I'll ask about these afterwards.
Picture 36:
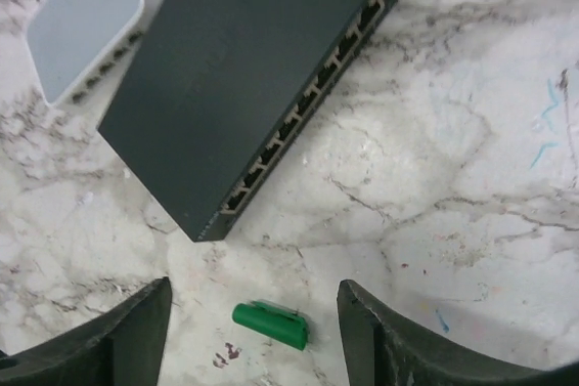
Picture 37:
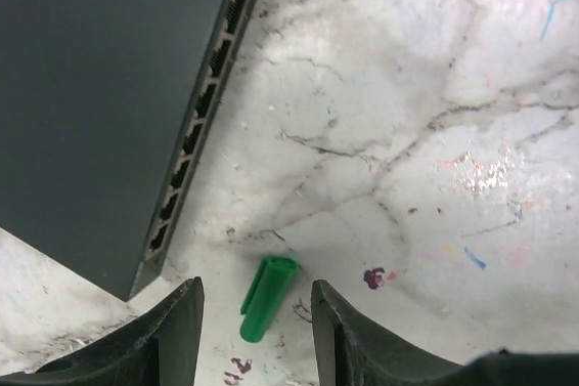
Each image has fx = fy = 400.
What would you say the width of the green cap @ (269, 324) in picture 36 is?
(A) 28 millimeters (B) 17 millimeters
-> (B)
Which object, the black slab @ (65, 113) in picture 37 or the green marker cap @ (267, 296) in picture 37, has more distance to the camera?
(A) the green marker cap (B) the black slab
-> (A)
